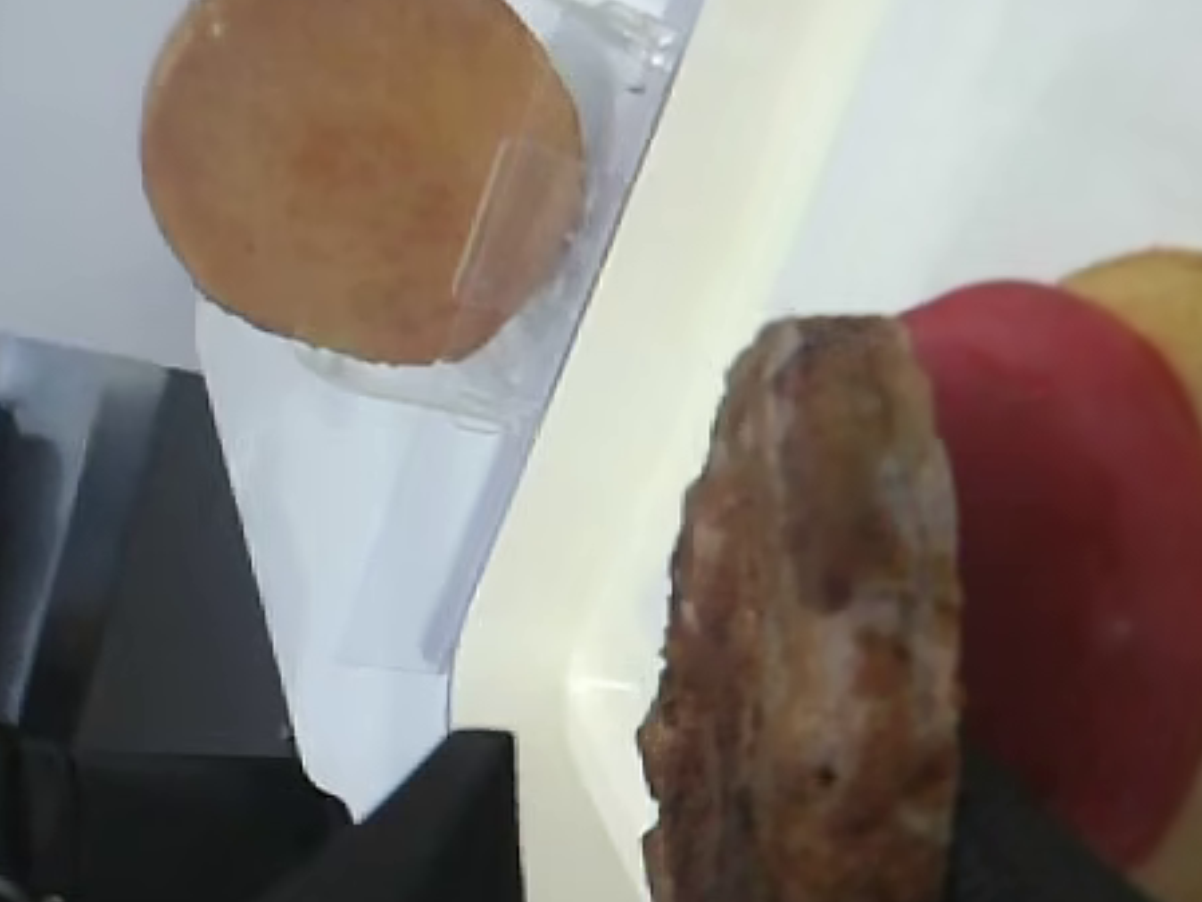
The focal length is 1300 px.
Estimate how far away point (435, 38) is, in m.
0.29
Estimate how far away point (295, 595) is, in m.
0.50
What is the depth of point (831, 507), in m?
0.10
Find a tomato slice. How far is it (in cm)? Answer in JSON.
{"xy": [1098, 555], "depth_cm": 14.3}
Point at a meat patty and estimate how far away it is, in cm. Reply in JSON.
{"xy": [801, 726], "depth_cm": 9.2}
